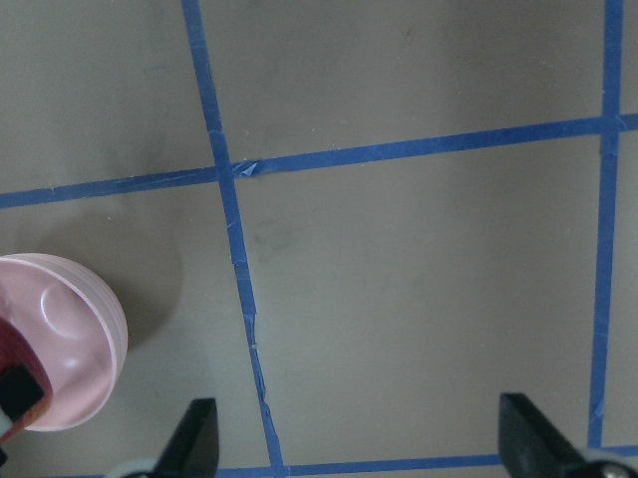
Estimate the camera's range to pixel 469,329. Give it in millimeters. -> 312
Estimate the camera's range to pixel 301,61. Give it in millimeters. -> 272
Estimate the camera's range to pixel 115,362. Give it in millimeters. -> 276
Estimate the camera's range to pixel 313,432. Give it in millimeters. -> 347
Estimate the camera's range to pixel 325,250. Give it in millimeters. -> 304
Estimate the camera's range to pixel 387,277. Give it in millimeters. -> 306
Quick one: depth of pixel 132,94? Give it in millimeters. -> 284
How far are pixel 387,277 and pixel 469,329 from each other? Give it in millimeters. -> 67
